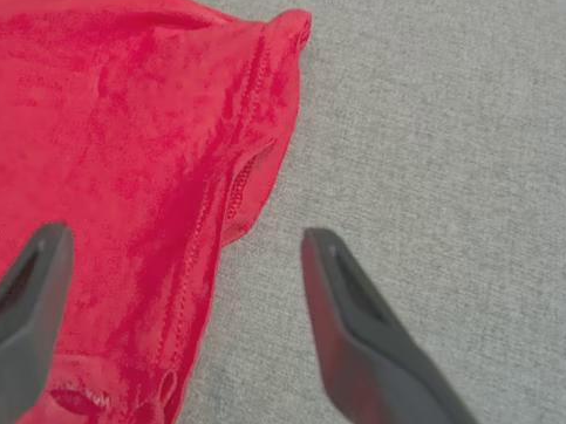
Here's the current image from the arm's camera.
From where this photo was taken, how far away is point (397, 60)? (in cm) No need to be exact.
Point (397, 60) sits about 27 centimeters away.

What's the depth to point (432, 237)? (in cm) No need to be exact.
Depth: 23 centimeters.

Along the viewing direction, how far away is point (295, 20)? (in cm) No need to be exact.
Its depth is about 24 centimeters.

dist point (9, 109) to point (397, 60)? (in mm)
It's about 170 millimeters.

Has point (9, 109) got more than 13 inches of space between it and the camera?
No

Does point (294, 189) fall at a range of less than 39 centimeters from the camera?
Yes

